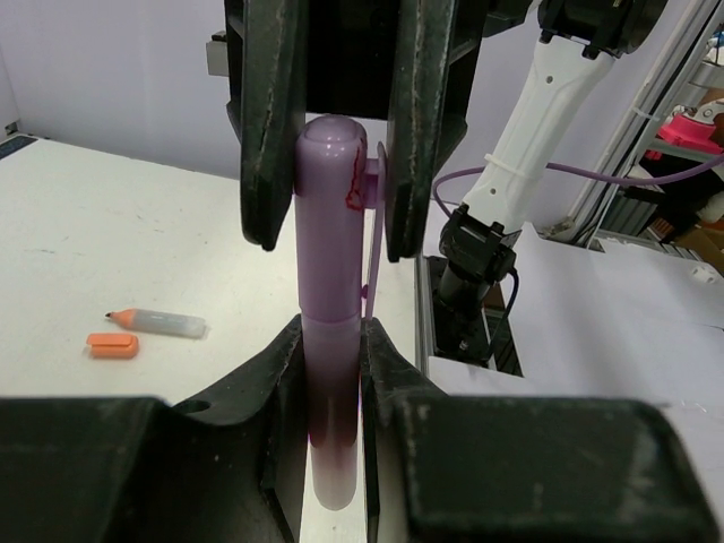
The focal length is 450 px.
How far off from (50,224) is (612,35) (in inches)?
26.57

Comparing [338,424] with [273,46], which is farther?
[338,424]

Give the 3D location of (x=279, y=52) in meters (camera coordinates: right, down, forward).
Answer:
(-0.012, -0.035, 0.069)

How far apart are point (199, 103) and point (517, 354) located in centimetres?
64.4

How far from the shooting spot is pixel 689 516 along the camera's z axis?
30 mm

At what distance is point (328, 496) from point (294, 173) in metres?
0.106

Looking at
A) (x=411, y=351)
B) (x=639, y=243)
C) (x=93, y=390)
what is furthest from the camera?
(x=639, y=243)

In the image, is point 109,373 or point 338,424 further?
point 109,373

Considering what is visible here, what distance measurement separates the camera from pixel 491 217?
491mm

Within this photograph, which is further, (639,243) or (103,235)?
(639,243)

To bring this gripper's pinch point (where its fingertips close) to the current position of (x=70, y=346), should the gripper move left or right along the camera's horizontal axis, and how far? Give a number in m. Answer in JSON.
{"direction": "left", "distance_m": 0.281}

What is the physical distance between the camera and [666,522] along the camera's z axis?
0.095 ft

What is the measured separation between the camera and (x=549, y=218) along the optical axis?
844 mm

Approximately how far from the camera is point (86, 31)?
0.700 metres

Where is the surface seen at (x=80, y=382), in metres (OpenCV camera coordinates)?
(-0.258, 0.102, 0.416)

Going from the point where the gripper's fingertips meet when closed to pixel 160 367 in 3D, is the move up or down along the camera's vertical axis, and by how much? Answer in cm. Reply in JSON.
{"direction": "down", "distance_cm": 7.6}

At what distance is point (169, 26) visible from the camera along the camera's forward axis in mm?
687

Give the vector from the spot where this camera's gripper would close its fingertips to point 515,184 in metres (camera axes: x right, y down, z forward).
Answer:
(0.175, -0.112, 0.316)

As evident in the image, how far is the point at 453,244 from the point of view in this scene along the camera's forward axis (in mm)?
525

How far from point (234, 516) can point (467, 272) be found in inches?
19.89

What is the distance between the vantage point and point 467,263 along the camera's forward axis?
1.709 feet

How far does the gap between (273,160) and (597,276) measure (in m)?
0.812

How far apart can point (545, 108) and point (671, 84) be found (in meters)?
0.385

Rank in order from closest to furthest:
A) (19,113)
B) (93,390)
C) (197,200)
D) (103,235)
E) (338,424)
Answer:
(338,424)
(93,390)
(103,235)
(197,200)
(19,113)

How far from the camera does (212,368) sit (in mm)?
459

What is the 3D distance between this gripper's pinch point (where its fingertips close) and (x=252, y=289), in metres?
0.432

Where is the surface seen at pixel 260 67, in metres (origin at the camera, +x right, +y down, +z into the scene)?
(-0.014, -0.032, 0.069)
